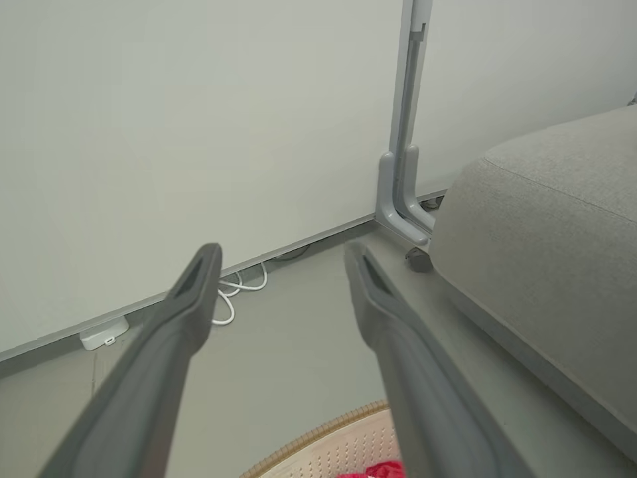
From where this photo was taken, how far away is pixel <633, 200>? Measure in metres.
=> approx. 0.376 m
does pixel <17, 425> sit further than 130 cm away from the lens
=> no
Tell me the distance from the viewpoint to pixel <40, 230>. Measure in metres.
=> approx. 0.479 m
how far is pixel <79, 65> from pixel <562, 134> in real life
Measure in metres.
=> approx. 0.728 m
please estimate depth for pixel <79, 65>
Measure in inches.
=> approx. 15.8 in
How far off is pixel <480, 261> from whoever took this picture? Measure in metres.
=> approx. 0.530 m
